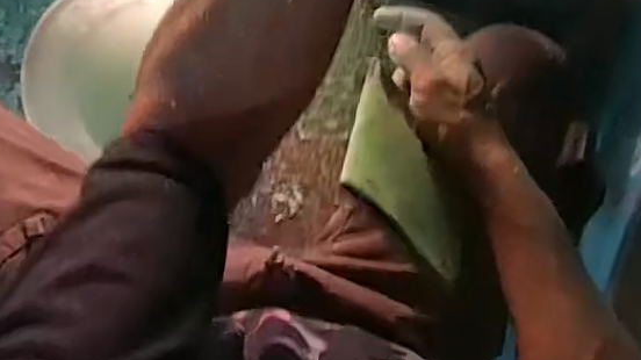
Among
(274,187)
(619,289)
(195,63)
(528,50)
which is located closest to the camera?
(195,63)

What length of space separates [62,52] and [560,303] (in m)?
0.575

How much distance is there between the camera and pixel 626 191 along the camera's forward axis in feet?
2.461

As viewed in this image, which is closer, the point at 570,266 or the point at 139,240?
the point at 139,240

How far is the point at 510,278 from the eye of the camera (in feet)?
1.673

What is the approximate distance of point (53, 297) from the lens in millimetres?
283

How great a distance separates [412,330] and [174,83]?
1.136 ft

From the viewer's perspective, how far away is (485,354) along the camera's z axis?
655 millimetres

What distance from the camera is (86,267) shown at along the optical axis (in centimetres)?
28.9

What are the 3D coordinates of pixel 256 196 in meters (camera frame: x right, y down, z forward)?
(-0.085, 0.022, 0.930)

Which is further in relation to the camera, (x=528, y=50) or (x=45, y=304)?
(x=528, y=50)

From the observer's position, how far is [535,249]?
491 mm

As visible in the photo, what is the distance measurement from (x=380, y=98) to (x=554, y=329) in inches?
7.71

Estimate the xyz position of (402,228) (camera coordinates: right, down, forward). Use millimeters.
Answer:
(54, 32, 468)

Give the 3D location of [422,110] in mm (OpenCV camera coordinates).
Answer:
(74, -50, 516)

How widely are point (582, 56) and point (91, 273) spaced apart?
0.999m

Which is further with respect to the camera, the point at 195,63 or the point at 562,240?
the point at 562,240

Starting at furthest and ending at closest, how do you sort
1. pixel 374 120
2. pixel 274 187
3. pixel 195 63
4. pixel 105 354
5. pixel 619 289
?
pixel 274 187, pixel 619 289, pixel 374 120, pixel 195 63, pixel 105 354

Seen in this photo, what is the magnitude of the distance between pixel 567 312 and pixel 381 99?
7.48 inches

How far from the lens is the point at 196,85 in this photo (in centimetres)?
30.9

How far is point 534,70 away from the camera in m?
0.601

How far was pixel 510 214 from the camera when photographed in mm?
502

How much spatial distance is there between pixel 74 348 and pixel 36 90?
0.564m
